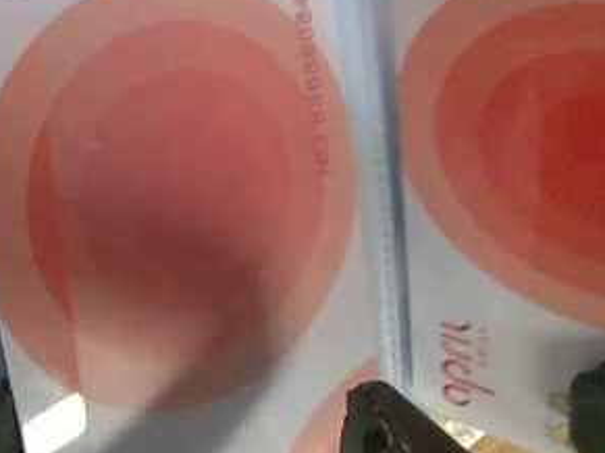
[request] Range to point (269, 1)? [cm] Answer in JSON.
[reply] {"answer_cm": 10.4}
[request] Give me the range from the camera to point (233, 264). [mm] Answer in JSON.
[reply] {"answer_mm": 104}
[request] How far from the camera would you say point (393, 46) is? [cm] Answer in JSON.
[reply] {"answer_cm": 11.1}
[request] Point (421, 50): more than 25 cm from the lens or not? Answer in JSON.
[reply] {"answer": false}
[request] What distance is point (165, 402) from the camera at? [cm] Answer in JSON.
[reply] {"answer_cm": 10.0}
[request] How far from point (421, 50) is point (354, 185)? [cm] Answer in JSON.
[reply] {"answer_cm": 2.1}
